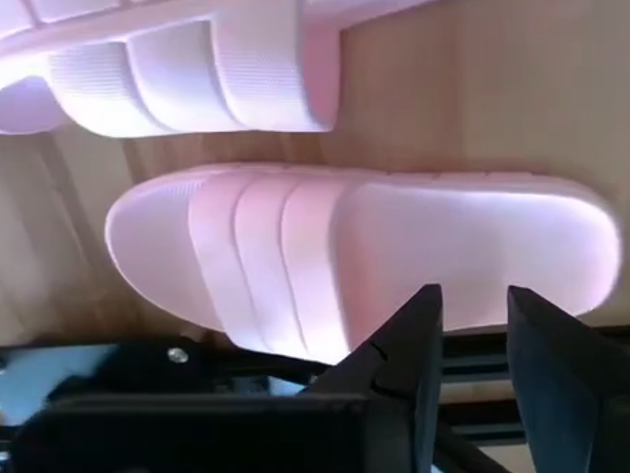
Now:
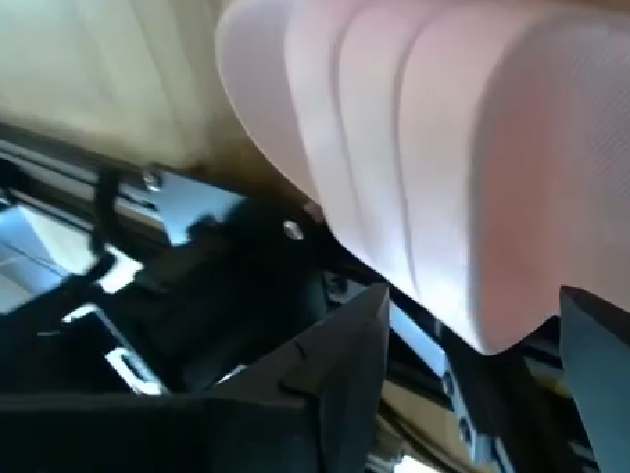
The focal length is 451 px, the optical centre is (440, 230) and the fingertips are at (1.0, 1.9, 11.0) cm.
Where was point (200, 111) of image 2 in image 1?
[44, 287]
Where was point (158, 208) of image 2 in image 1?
out of view
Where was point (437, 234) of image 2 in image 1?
[314, 306]
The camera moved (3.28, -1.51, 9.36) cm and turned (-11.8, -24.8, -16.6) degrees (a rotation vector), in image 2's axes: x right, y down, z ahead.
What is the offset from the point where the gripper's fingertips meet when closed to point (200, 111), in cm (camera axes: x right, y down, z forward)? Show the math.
Same point in image 1: (44, 287)
Lens distortion: small
Without the rotation = (44, 287) rotated by (11.8, 24.8, 16.6) degrees = (314, 124)
Parallax in x = 314 - 200 = 114 px
Pixels from centre = 314 - 440 = -126 px
Depth = (focal length * move right - pixels from centre * move ahead) / parallax = (451 * 3.28 - (-126) * 9.36) / 114 = (1479.28 - (-1179.36)) / 114 = 2658.64 / 114 = 23.3 cm
Right of the camera = (x - centre x) * depth / focal length = (200 - 440) * 23.3 / 451 = -12.4 cm
Down from the camera = (y - centre y) * depth / focal length = (111 - 230) * 23.3 / 451 = -6.1 cm
Offset = (right, down, depth) - fingertips = (-12.4, -6.1, 23.3) - (1.0, 1.9, 11.0) = (-13.4, -8.0, 12.3) cm
Is that point where the fingertips would close? no
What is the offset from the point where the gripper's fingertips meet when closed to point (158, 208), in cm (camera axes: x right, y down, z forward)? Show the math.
Same point in image 1: out of view, so can't triangulate
Depth by eye ≈ 26.2 cm
Right of the camera ≈ -16.6 cm
Down from the camera ≈ -1.3 cm
Offset = (right, down, depth) - fingertips = (-16.6, -1.3, 26.2) - (1.0, 1.9, 11.0) = (-17.6, -3.2, 15.2) cm
Is that point where the fingertips would close? no
